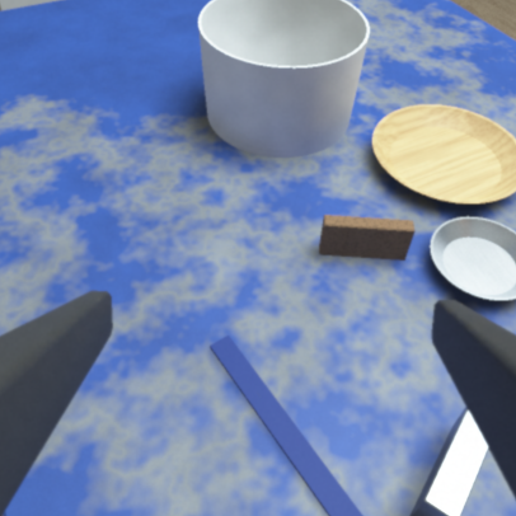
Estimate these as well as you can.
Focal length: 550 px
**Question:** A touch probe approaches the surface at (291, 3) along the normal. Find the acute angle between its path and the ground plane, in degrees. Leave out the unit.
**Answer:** 2

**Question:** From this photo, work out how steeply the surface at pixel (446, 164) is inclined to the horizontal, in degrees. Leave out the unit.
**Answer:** 0

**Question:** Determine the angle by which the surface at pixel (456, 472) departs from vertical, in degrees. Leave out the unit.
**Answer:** 90

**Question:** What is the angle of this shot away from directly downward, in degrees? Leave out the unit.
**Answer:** 40

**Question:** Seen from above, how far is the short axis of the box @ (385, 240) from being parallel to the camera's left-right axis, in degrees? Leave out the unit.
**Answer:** 88

